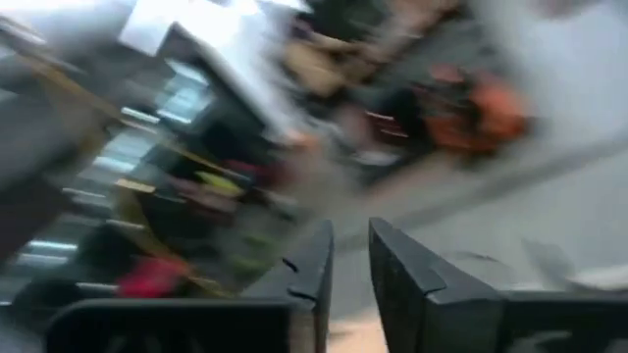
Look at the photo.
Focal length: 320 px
the surface at (53, 24) depth estimate = 2.2 meters
the surface at (60, 92) depth estimate = 2.4 meters
the surface at (111, 113) depth estimate = 2.5 meters
